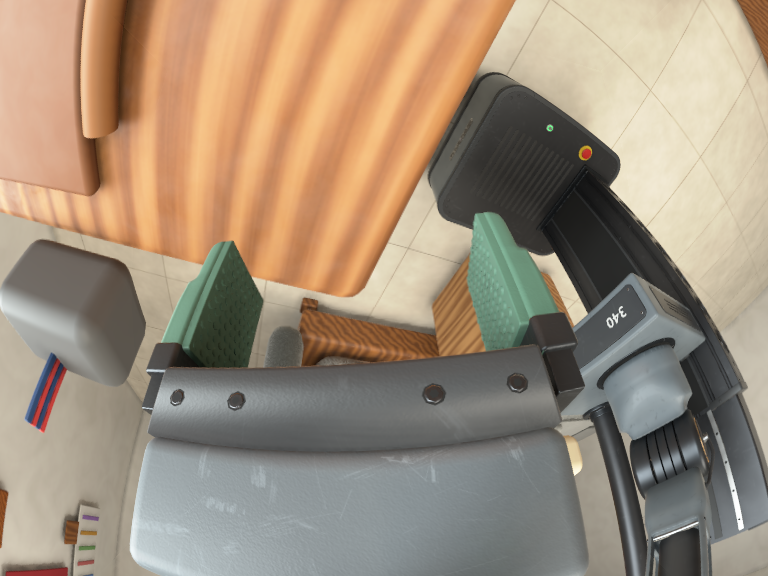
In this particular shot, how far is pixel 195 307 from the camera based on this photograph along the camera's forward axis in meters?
0.094

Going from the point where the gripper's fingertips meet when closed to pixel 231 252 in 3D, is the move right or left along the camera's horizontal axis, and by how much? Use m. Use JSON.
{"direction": "left", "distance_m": 0.048}

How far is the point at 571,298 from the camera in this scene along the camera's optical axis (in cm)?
163.0

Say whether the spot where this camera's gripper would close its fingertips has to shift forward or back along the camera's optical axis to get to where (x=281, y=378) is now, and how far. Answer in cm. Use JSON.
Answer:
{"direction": "back", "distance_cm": 6.3}

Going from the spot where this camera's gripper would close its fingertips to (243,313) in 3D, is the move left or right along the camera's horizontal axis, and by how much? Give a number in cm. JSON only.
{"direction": "left", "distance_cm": 4.6}

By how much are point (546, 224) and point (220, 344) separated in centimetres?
102.4

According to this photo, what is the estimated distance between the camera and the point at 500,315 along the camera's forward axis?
0.307 feet

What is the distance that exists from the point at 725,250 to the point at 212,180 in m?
2.842

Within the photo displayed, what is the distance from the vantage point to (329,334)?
1.448 meters

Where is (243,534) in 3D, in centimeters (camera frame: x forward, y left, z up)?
(4.3, 2.6, -4.5)

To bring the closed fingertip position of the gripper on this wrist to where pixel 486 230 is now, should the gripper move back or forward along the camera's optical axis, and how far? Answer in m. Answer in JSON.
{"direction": "back", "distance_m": 0.024}

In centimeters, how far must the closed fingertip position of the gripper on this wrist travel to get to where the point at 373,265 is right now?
23.1

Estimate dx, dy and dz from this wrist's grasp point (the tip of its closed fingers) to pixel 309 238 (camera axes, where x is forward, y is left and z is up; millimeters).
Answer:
(185, 64, 39)

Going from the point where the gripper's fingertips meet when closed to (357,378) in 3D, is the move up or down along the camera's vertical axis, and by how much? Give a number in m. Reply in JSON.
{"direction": "down", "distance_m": 0.030}

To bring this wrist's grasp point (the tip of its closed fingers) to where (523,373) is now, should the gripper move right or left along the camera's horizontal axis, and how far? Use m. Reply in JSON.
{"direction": "right", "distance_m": 0.041}

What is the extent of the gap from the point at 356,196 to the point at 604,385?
1.546ft

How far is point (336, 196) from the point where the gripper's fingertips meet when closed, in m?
0.170

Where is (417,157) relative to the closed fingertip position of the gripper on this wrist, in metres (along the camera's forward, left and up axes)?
(0.128, -0.040, 0.101)

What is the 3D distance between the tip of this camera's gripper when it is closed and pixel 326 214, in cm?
18.0

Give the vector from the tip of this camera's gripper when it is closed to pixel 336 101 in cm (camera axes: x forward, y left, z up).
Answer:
(8.6, 2.5, 13.2)
